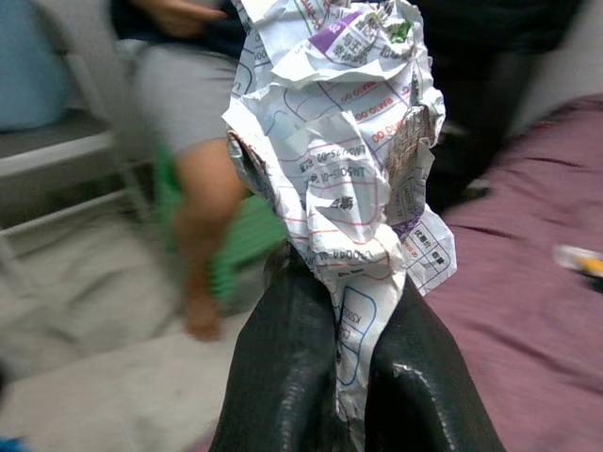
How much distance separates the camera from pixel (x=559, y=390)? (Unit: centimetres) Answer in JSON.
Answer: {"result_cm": 38.6}
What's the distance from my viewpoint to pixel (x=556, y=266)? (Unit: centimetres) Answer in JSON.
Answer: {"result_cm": 55.3}
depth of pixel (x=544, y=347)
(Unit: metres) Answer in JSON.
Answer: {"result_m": 0.429}
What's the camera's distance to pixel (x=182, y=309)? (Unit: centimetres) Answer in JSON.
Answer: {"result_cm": 99.5}
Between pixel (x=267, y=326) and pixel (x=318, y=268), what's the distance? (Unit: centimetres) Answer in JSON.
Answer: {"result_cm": 1.2}
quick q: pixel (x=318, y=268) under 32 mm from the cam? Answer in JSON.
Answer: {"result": false}
